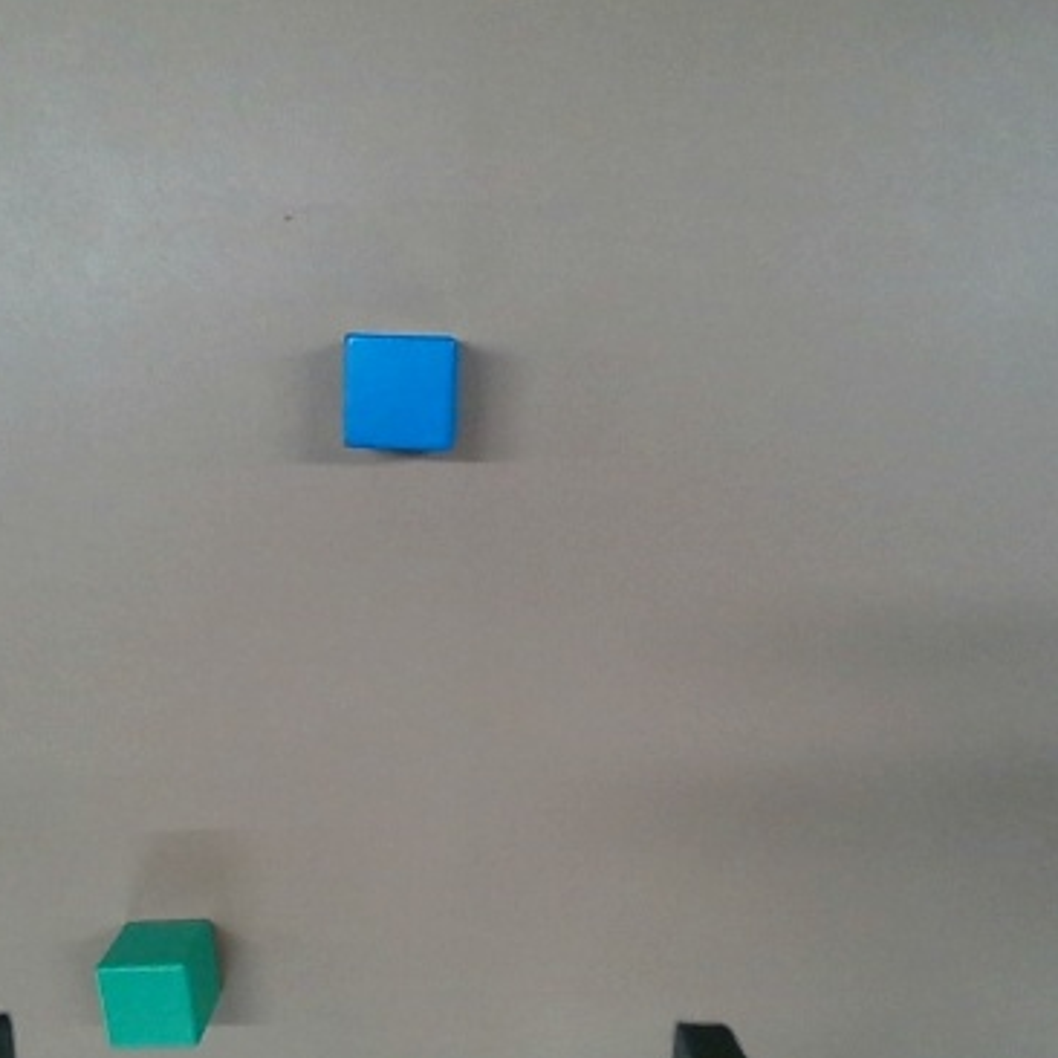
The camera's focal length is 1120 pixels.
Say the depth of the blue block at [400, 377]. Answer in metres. 0.496 m
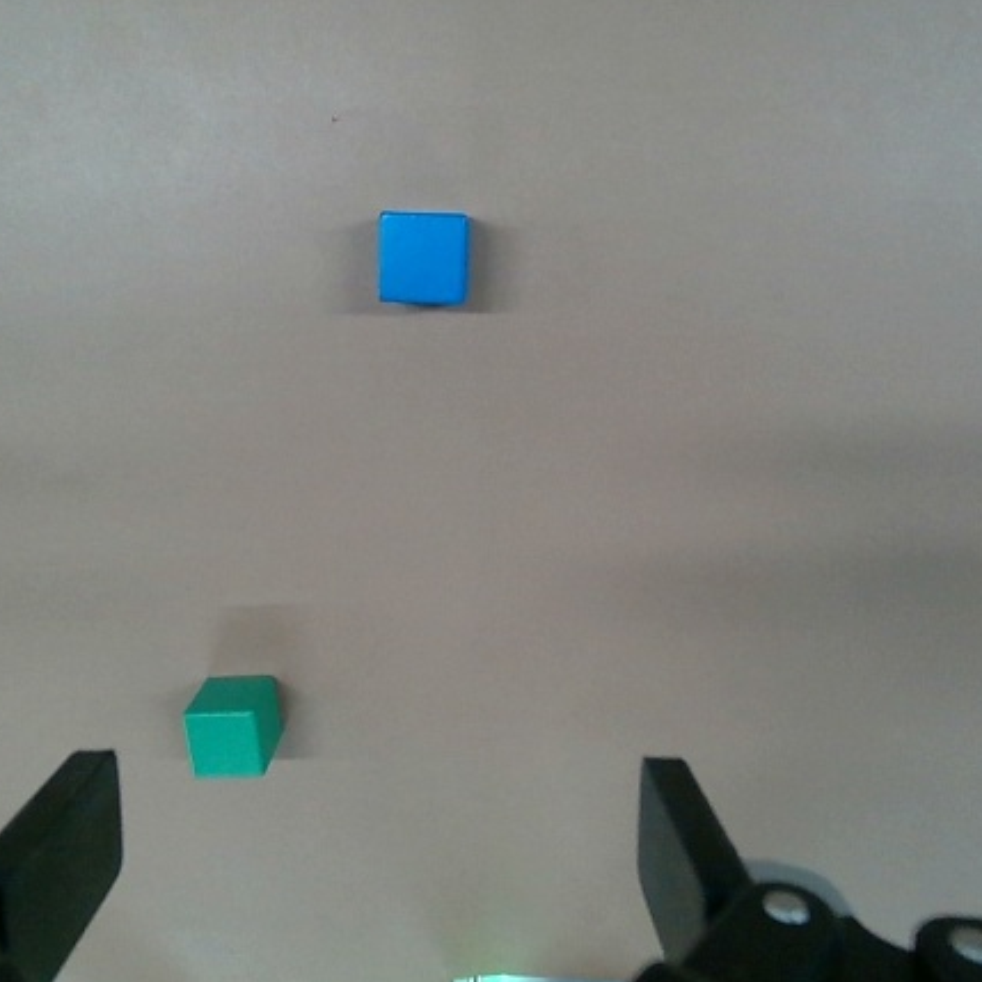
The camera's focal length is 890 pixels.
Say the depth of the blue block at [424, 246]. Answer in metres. 0.496 m
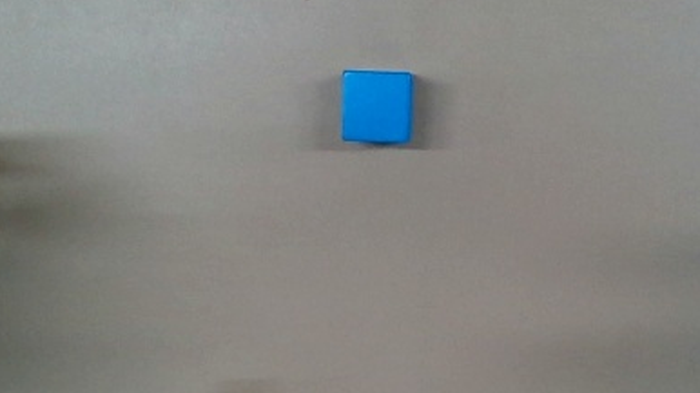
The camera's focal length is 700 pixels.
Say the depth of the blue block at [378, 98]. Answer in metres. 0.501 m
